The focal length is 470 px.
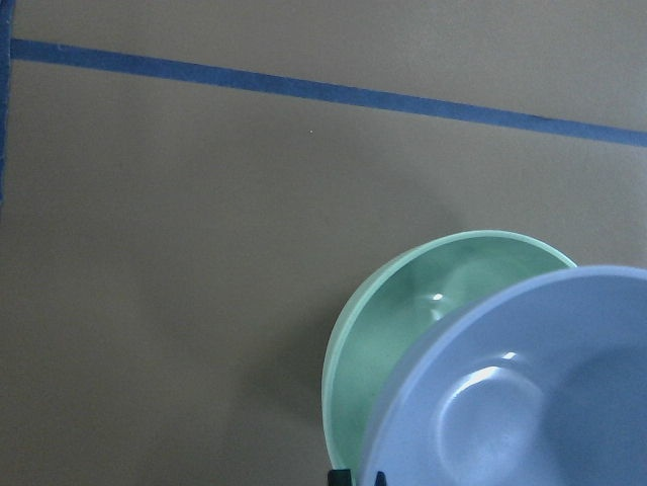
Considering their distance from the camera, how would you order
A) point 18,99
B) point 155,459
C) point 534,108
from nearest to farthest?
point 18,99
point 155,459
point 534,108

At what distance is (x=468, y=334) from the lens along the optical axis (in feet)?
0.658

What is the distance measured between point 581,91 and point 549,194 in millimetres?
69

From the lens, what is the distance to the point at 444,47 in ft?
0.896

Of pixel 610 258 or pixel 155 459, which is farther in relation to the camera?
pixel 610 258

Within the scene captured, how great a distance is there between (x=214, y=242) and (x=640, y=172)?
10.88 inches

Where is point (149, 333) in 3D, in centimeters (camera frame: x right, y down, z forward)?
(-9.1, 4.6, 24.5)

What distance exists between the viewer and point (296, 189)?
0.258m

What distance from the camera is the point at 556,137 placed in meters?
0.292

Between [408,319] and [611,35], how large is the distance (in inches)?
8.86

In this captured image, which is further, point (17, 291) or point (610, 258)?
point (610, 258)

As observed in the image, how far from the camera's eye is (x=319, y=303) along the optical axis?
264 mm

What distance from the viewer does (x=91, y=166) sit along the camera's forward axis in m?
0.235

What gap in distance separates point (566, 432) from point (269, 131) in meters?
0.207

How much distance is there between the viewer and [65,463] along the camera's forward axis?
0.240 meters

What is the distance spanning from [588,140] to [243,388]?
0.260m

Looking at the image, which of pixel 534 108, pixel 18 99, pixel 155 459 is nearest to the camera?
pixel 18 99

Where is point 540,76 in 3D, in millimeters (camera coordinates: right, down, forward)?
(133, -103, 288)

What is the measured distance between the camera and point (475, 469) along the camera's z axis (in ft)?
0.696

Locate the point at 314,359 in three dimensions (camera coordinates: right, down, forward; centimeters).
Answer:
(-0.5, 6.5, 26.6)

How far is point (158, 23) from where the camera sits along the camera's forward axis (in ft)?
0.785

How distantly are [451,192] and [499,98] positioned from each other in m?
0.065

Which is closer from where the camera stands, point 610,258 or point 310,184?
point 310,184
